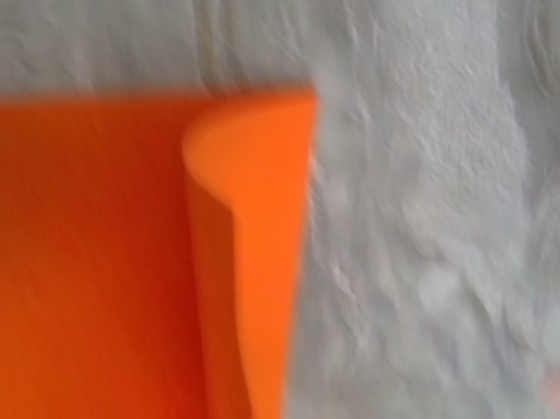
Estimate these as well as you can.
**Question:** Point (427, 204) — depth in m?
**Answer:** around 0.205 meters

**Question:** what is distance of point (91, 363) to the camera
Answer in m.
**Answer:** around 0.124 meters

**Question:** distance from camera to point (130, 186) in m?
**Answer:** around 0.122 meters

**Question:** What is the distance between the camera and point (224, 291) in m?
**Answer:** around 0.107 meters

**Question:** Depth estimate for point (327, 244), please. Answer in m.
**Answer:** around 0.178 meters

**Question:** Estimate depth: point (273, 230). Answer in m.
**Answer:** around 0.157 meters

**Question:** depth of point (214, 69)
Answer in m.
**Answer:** around 0.138 meters

